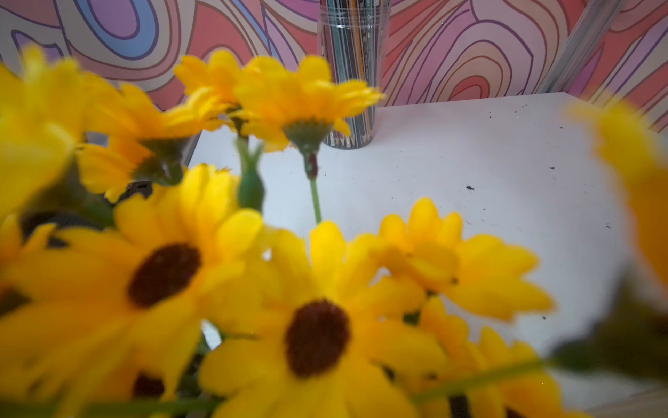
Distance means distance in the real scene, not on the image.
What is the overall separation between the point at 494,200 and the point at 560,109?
32.8 cm

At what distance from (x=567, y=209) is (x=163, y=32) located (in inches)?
22.81

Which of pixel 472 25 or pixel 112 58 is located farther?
pixel 472 25

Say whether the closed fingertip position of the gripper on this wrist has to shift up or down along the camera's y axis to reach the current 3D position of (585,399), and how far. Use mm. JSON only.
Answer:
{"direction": "down", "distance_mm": 58}

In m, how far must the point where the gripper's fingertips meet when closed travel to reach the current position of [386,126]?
0.355

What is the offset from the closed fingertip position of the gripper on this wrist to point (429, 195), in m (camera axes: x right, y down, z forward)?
(0.124, -0.065, 0.177)

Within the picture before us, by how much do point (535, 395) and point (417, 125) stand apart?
384mm

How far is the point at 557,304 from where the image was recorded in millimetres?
183

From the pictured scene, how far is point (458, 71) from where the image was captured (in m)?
0.473

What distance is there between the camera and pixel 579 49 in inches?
18.15

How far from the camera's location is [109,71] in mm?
376

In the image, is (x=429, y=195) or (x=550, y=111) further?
(x=550, y=111)

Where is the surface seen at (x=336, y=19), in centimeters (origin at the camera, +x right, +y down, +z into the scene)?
(1.5, -18.5, 24.5)

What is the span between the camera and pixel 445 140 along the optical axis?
13.93 inches

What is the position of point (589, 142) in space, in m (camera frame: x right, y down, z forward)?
(0.398, -0.091, 0.348)

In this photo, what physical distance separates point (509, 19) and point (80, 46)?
0.718m

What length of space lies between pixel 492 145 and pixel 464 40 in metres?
0.228

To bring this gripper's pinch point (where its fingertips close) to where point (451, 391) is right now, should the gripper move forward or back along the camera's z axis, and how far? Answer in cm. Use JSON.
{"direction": "back", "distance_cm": 3.5}

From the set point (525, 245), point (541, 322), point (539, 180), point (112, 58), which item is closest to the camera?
point (541, 322)

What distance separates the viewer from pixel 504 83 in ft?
1.663

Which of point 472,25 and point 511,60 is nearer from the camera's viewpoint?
point 472,25

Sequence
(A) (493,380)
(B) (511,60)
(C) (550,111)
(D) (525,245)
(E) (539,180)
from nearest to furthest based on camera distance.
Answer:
(A) (493,380), (D) (525,245), (E) (539,180), (C) (550,111), (B) (511,60)

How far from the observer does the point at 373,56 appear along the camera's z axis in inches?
10.66

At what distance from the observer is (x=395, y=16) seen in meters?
0.399

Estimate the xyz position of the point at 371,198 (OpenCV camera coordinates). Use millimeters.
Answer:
(56, -11, 268)

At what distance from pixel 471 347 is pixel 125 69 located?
53.9cm

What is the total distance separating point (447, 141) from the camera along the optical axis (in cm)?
35.2
